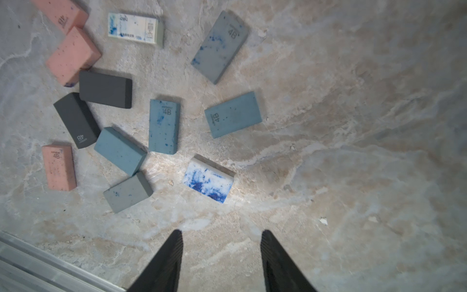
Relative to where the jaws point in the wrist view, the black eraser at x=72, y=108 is 49 mm up.
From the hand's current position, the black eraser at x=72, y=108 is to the left.
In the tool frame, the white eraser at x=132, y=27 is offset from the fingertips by 74 mm left, 108 mm up and 93 mm forward.
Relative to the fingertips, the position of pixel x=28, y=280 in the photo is lower.
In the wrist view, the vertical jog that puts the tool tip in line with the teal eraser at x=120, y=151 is 14 mm up.
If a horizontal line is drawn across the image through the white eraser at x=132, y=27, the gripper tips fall below it.
